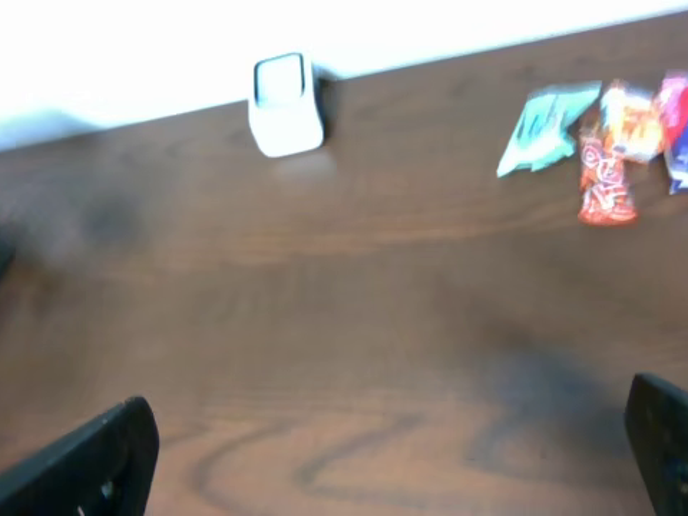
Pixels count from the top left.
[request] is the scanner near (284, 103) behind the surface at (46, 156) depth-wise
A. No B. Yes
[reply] A
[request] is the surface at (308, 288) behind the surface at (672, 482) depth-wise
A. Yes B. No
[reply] A
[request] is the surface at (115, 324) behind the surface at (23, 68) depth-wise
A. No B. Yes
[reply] A
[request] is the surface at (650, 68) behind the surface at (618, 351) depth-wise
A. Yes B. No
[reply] A
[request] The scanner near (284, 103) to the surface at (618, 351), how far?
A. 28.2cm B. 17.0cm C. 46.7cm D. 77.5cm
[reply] C
